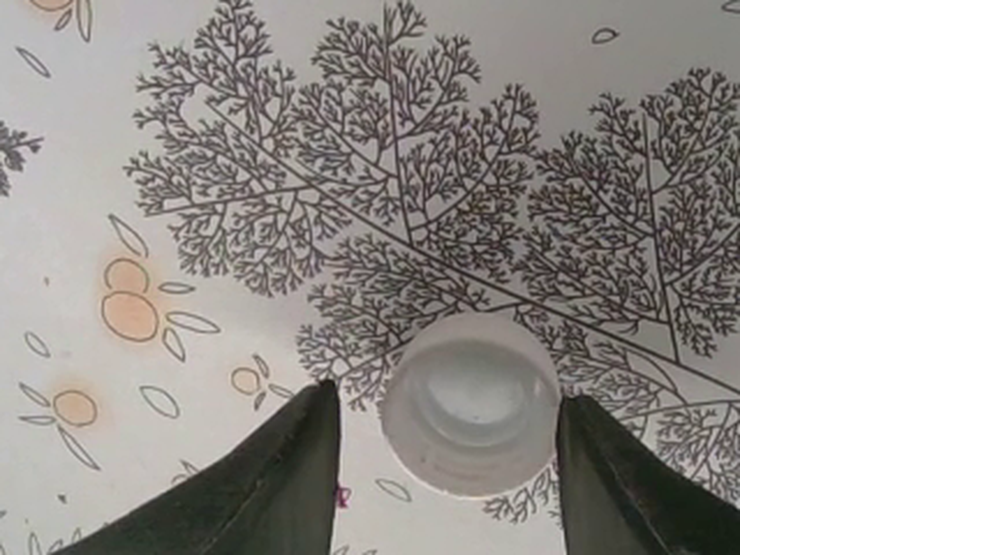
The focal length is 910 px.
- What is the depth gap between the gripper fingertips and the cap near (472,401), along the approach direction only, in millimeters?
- Roughly 6 millimeters.
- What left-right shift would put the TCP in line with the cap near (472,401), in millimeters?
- 4 millimeters to the right.
